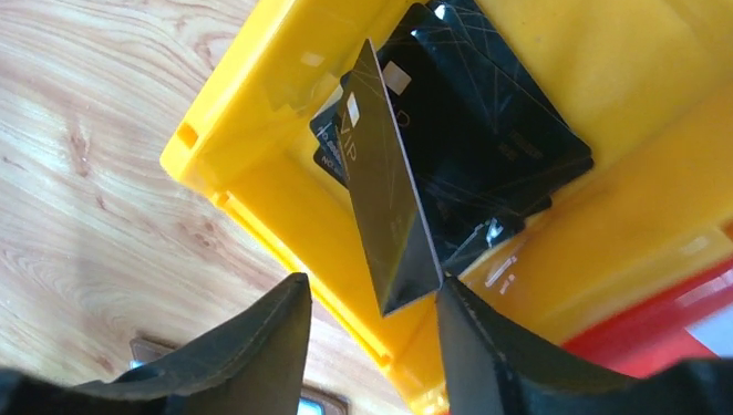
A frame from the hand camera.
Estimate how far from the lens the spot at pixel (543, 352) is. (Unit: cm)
Around 8.1cm.
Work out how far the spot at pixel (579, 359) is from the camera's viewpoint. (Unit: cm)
Looks like 7.7cm.
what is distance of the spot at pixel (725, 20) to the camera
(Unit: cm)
11.4cm or so.
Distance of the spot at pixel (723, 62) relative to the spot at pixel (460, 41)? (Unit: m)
Straight line: 0.084m.
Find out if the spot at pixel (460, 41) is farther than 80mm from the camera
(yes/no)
yes
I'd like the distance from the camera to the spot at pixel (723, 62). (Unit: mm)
Somewhere near 148mm.
